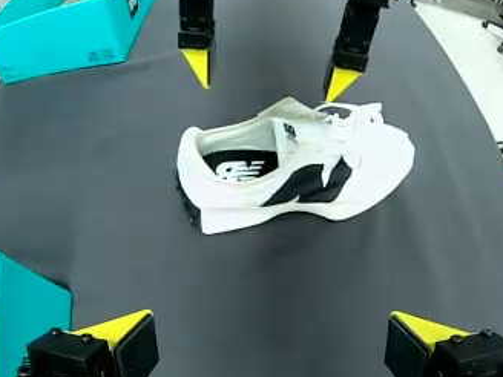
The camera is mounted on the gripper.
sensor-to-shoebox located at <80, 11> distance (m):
0.388
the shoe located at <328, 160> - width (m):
0.124
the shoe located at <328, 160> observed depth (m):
0.329
